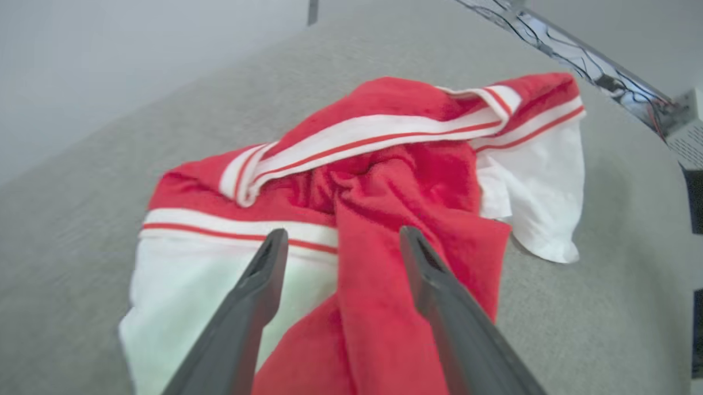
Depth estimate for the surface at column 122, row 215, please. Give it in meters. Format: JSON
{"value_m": 0.187}
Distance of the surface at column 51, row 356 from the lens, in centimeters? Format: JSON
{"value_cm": 13.8}
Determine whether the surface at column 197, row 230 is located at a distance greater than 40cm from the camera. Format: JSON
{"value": false}
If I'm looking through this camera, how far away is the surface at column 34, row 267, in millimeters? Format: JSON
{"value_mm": 159}
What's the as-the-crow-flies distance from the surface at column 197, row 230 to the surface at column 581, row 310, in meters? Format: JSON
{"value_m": 0.305}
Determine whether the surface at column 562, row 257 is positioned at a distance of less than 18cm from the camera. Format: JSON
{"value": false}
